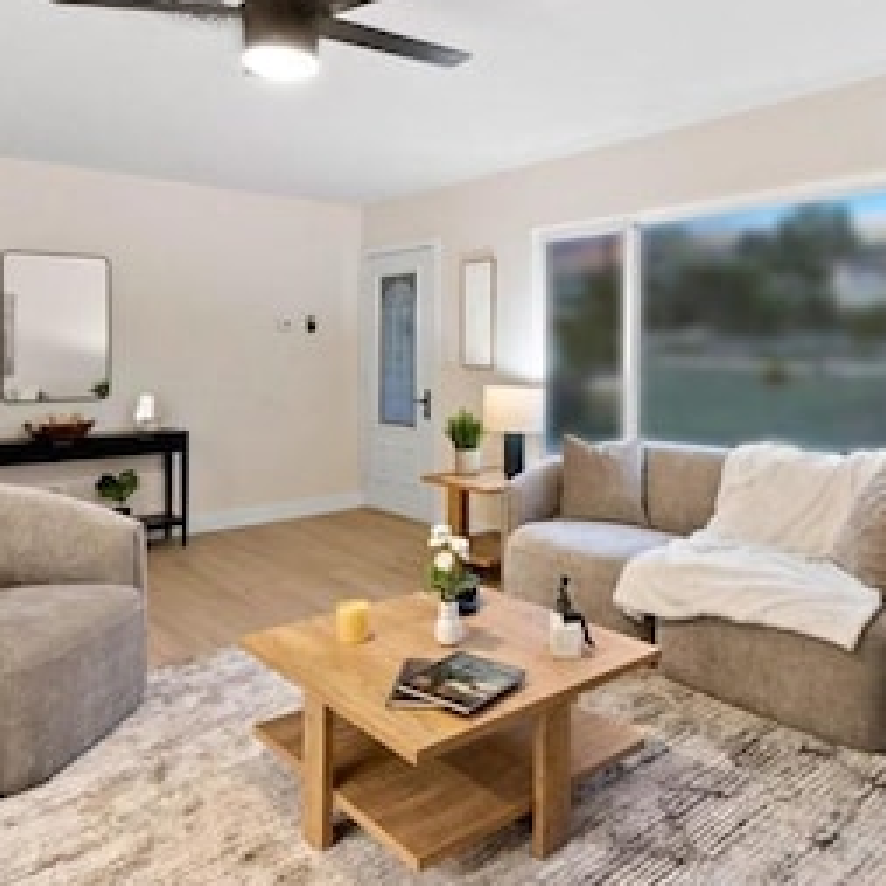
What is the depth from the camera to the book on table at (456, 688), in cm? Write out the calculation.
Edges: (399, 669), (517, 690)
True span parallel to the image plane ≈ 31.1 cm
Apparent span = √((517 − 399)² + (690 − 669)²) = 120 px
Focal length ≈ 800 px
Depth = focal length × true span / apparent span = 800 × 31.1 / 120 = 207.3 cm
